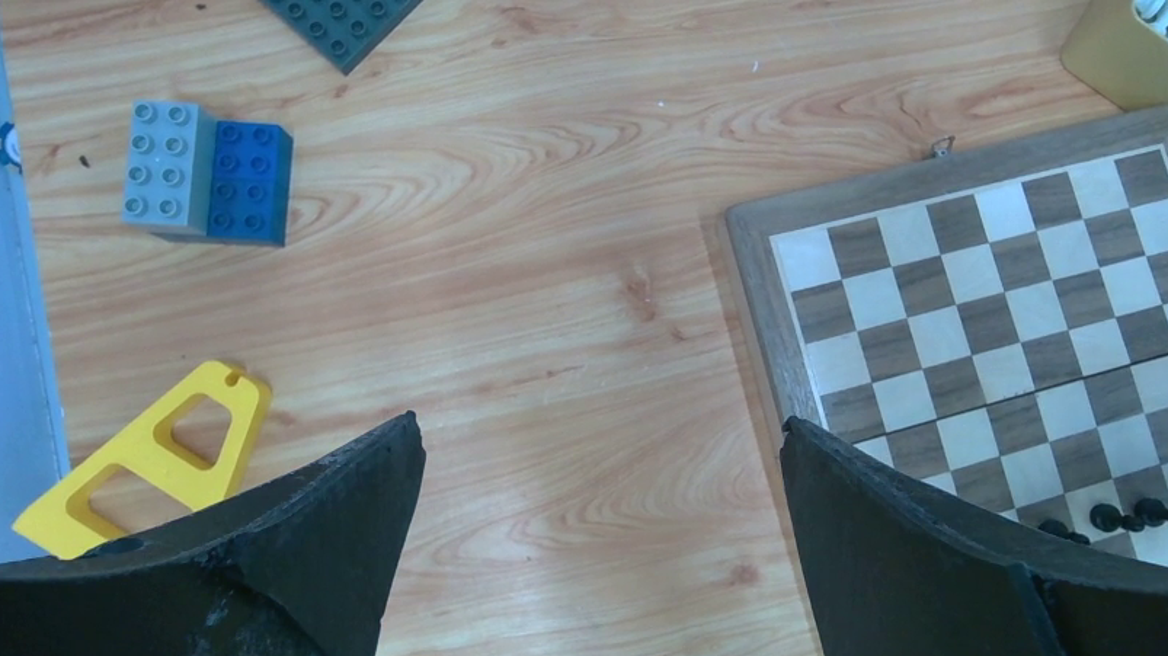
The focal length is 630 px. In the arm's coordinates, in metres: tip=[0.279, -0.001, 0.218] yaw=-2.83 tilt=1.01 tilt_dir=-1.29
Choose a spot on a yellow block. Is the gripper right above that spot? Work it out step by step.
Yellow block: at (58, 522)
Where the gripper would land: (586, 431)
Offset right in the image ≈ -0.267 m
Offset up in the image ≈ -0.049 m
Image right, in the arm's axes = (cos(yaw), sin(yaw)) = (cos(-2.83), sin(-2.83)) = (-0.952, -0.307)
Image up, in the arm's axes = (-sin(yaw), cos(yaw)) = (0.307, -0.952)
Move = offset right × image right + offset up × image up = -0.267 × (-0.952, -0.307) + (-0.049) × (0.307, -0.952) = (0.239, 0.129) m
Goal = tip + move = (0.279, -0.001) + (0.239, 0.129) = (0.518, 0.128) m
Distance to move = √(0.239² + 0.129²) = 0.272 m
Lined up (within 0.02 m)? 0.272 ≥ 0.02, so no
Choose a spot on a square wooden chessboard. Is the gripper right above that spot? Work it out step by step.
Square wooden chessboard: at (975, 298)
Where the gripper would land: (586, 431)
Offset right in the image ≈ 0.219 m
Offset up in the image ≈ 0.076 m
Image right, in the arm's axes = (cos(yaw), sin(yaw)) = (cos(-2.83), sin(-2.83)) = (-0.952, -0.307)
Image up, in the arm's axes = (-sin(yaw), cos(yaw)) = (0.307, -0.952)
Move = offset right × image right + offset up × image up = 0.219 × (-0.952, -0.307) + 0.076 × (0.307, -0.952) = (-0.185, -0.140) m
Goal = tip + move = (0.279, -0.001) + (-0.185, -0.140) = (0.094, -0.141) m
Distance to move = √((-0.185)² + (-0.140)²) = 0.232 m
Lined up (within 0.02 m)? 0.232 ≥ 0.02, so no
